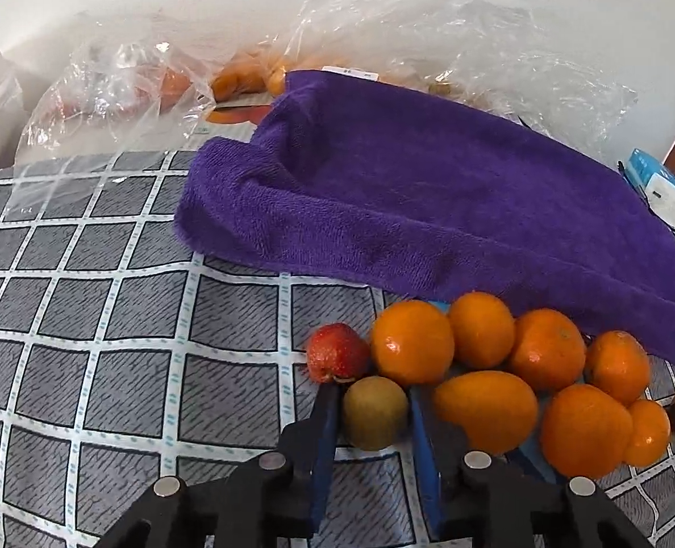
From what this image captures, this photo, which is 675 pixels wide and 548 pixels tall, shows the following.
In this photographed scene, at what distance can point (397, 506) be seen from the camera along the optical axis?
0.095 metres

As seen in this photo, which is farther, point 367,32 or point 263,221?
point 367,32

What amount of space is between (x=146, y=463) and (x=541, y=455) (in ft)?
0.491

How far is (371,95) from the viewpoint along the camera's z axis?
27.2cm

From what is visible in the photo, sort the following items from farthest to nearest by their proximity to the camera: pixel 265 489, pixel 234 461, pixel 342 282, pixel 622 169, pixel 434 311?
pixel 622 169, pixel 342 282, pixel 434 311, pixel 234 461, pixel 265 489

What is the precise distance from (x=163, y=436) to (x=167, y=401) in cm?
1.3

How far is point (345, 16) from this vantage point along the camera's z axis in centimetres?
29.5

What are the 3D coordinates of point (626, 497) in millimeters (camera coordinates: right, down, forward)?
(134, 102, 95)

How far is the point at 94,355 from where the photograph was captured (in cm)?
11.5

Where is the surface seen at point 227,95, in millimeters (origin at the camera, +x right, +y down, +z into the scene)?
(-111, -176, 301)

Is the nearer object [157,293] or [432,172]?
[157,293]

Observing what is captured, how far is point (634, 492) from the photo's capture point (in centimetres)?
9.7

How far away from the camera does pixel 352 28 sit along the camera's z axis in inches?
11.93

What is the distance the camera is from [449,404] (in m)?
0.107

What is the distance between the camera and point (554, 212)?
239 mm

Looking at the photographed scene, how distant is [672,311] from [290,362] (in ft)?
0.745

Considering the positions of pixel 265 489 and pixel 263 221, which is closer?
pixel 265 489

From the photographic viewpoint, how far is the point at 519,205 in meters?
0.231

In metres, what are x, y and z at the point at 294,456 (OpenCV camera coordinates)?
(-0.012, 0.045, 0.078)

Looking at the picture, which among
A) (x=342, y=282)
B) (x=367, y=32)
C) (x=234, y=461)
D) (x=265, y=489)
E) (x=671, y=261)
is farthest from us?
(x=367, y=32)

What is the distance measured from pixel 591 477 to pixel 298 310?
141 millimetres

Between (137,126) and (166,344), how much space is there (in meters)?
0.176

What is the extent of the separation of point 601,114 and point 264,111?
39.6 centimetres
